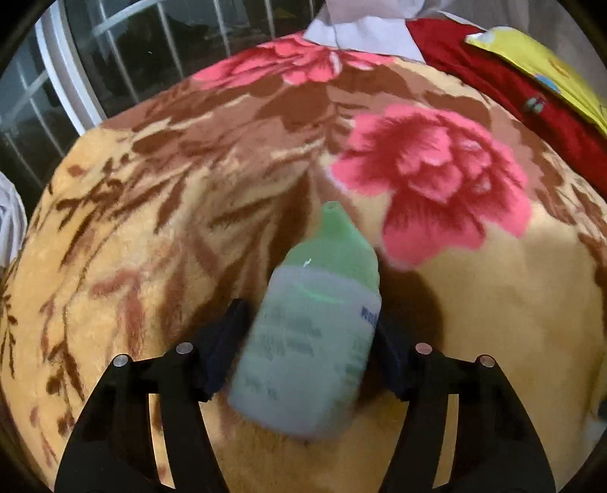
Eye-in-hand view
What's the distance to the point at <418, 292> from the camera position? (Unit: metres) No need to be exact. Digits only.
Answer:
0.11
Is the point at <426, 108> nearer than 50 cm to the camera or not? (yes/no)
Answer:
Yes
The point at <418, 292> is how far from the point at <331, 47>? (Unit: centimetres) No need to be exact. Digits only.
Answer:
39
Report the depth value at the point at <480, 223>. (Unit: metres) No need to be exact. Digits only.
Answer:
0.13
